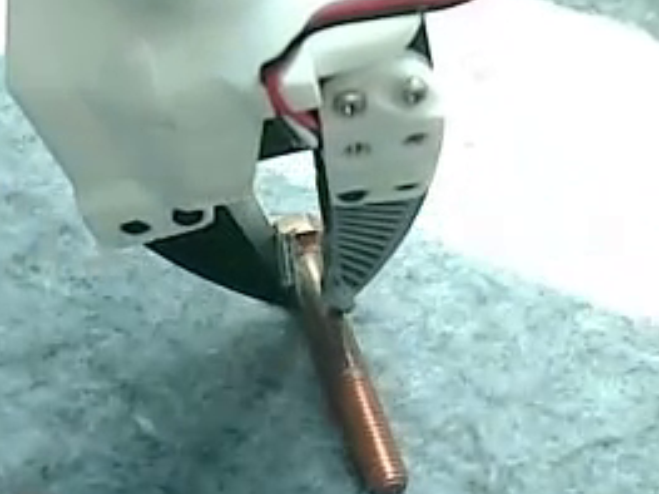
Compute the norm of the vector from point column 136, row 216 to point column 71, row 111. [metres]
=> My estimate is 0.03 metres.
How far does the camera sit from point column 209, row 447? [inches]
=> I'd estimate 10 inches.
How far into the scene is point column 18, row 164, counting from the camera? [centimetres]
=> Roughly 31 centimetres from the viewpoint.
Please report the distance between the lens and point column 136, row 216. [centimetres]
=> About 21 centimetres.
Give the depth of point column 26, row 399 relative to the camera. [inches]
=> It's 10 inches away.
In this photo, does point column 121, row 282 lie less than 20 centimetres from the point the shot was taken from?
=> no
